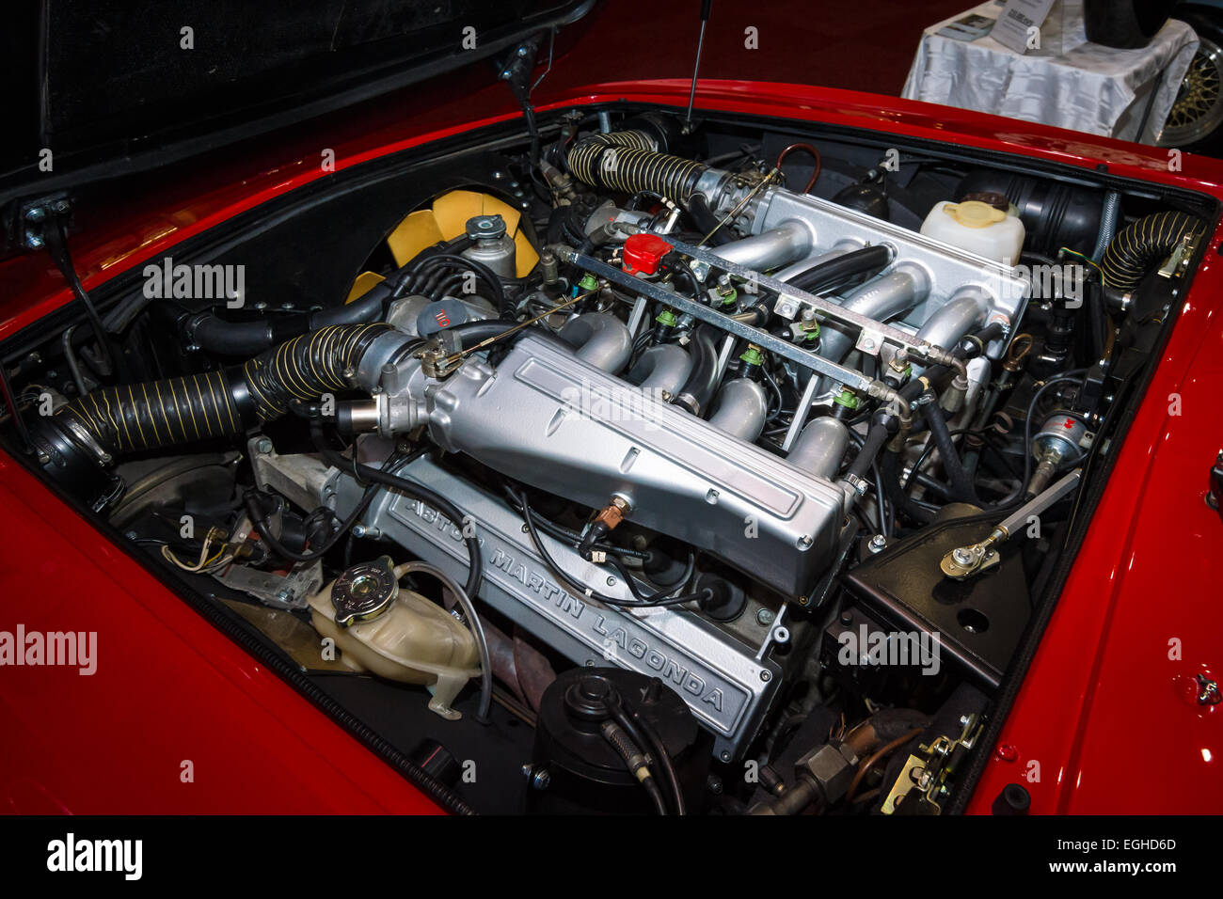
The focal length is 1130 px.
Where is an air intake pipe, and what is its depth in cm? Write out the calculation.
Location: (199, 403)
Opposite edges: (38, 455), (412, 341)
Size in pixels = √((412 - 38)² + (455 - 341)²) = 391 px
Physical size ≈ 41.1 cm
Depth = focal length · physical size / size in pixels = 1130 · 41.1 / 391 = 118.8 cm
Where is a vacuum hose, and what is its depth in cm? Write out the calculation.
Location: (1144, 247)
Opposite edges: (1103, 277), (1187, 212)
Size in pixels = √((1187 - 1103)² + (277 - 212)²) = 106 px
Physical size ≈ 13.3 cm
Depth = focal length · physical size / size in pixels = 1130 · 13.3 / 106 = 141.8 cm
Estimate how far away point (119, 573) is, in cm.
100.0
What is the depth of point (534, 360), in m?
1.125
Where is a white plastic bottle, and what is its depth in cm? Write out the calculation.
Location: (976, 228)
Opposite edges: (928, 215), (1023, 243)
Size in pixels = √((1023 - 928)² + (243 - 215)²) = 99 px
Physical size ≈ 11.8 cm
Depth = focal length · physical size / size in pixels = 1130 · 11.8 / 99 = 134.7 cm
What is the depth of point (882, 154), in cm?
160.6
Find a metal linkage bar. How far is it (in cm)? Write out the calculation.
Location: (730, 325)
Opposite edges: (557, 249), (887, 391)
Size in pixels = √((887 - 557)² + (391 - 249)²) = 359 px
Physical size ≈ 36.9 cm
Depth = focal length · physical size / size in pixels = 1130 · 36.9 / 359 = 116.1 cm
